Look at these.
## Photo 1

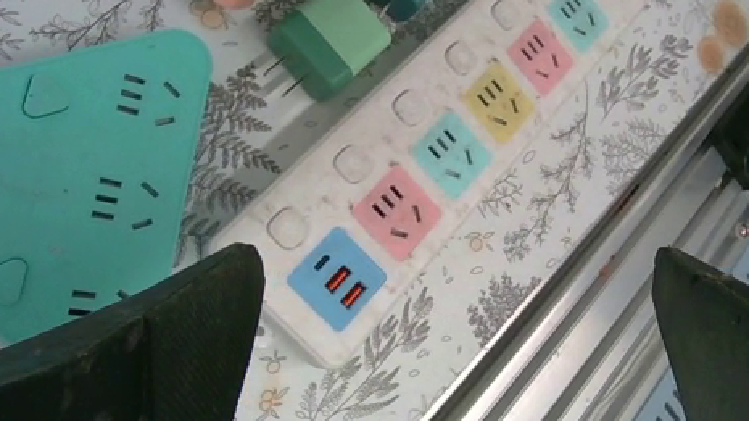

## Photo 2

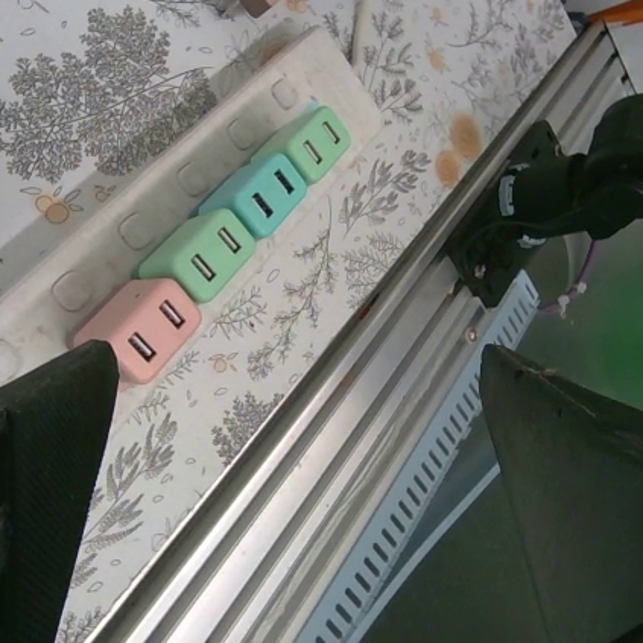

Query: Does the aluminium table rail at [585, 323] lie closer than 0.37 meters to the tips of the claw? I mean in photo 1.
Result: yes
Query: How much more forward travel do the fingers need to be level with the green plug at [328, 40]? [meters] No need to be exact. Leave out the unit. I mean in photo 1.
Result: 0.16
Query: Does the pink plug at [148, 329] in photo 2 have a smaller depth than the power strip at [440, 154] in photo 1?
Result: yes
